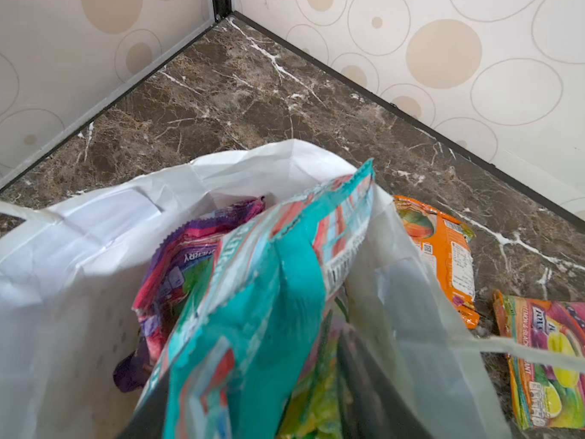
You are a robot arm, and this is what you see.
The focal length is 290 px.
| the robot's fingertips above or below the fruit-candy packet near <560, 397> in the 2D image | above |
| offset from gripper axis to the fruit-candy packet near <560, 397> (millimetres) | right: 321, down: 258 |
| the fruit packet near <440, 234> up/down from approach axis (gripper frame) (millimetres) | down: 143 |
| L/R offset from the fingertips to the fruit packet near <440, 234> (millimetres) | right: 224 |
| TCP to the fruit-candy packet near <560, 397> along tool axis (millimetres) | 117 |
